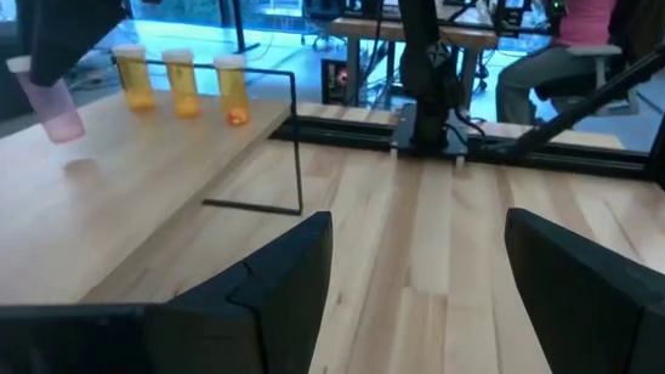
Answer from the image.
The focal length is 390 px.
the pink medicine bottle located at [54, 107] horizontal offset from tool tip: Left: 250 millimeters.
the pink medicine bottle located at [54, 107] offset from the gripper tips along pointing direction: 181 millimeters.
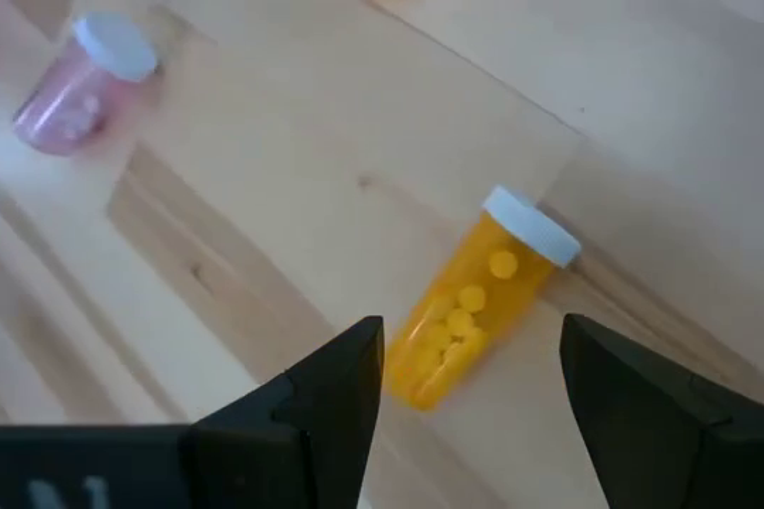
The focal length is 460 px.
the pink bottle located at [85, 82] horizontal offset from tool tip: Left: 154 millimeters.
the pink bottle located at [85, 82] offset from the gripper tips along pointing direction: 104 millimeters.
